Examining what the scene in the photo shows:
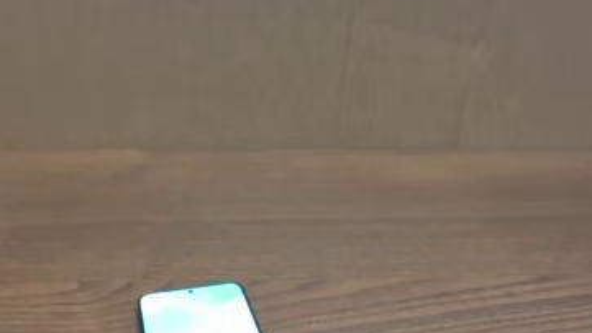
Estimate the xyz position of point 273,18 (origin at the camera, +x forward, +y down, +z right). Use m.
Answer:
(0.581, -0.155, -0.026)

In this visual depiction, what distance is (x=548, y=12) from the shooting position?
629 millimetres

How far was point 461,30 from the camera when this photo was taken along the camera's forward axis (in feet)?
2.037

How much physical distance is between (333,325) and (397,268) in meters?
0.093

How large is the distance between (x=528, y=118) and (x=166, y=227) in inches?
18.06

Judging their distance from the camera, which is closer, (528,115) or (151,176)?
(151,176)

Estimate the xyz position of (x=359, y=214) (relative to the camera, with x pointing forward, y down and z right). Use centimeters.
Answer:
(50.7, 4.5, 5.8)

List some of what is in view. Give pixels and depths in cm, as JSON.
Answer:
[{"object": "brown cardboard wall", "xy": [235, 35], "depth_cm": 58.1}]

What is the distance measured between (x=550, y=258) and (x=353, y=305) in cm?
19.1

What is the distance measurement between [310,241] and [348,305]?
0.086 metres

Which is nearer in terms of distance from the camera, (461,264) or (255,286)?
(255,286)

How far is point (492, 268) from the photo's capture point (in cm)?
44.5

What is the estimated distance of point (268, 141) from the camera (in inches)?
24.92

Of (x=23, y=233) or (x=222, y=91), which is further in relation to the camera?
(x=222, y=91)

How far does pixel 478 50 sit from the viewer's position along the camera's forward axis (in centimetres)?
63.2

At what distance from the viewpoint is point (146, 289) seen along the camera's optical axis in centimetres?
37.8

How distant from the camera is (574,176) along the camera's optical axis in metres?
0.624

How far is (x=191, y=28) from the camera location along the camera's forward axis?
570 mm
